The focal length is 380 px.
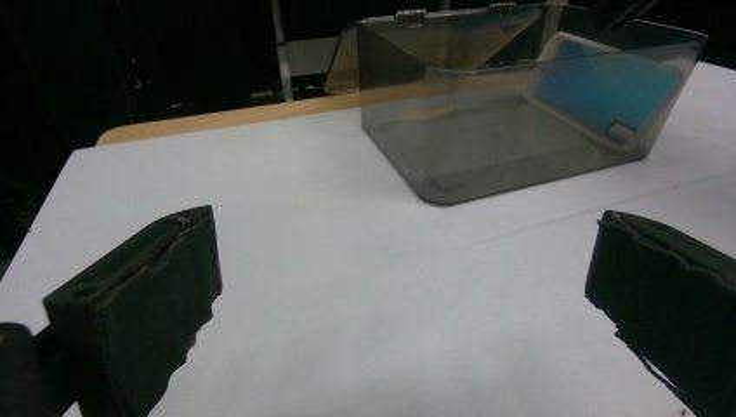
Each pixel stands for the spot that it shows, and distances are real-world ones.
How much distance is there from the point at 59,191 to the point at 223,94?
1481 millimetres

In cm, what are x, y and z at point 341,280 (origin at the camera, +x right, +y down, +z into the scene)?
(-1.6, 4.2, 22.3)

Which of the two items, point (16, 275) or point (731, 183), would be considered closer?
point (16, 275)

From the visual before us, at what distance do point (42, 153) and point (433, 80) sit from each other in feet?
5.28

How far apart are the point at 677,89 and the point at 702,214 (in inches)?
3.91

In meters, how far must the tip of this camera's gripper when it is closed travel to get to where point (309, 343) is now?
0.10

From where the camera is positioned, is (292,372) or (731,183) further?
(731,183)

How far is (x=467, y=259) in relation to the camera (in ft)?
0.77

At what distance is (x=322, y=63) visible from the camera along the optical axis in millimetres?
1689

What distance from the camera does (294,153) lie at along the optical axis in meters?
0.34

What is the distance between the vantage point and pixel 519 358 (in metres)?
0.18

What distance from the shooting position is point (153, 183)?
309 millimetres

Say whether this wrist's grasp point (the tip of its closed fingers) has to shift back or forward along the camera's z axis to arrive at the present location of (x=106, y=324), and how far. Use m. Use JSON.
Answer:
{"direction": "back", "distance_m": 0.059}

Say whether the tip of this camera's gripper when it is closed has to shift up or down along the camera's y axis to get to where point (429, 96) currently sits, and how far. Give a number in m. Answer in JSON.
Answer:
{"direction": "up", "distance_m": 0.077}

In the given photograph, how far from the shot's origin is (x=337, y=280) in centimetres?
22.3

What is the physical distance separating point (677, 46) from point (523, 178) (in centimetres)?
13.6

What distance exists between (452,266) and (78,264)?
234mm

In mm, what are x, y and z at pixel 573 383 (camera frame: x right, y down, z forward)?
(94, 80, 172)

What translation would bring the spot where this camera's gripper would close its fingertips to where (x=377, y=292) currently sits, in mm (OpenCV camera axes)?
(-4, 40, 101)

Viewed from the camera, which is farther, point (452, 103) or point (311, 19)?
point (311, 19)

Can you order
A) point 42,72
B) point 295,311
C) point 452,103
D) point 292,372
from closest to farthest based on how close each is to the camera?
point 292,372, point 295,311, point 452,103, point 42,72

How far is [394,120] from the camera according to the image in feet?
0.96

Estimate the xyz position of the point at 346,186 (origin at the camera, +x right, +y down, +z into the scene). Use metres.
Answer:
(-0.017, -0.018, 0.300)

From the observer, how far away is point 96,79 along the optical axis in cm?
121.9

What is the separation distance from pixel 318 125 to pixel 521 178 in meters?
0.21

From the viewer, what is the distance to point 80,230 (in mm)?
262

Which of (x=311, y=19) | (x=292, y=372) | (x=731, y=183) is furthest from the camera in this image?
(x=311, y=19)
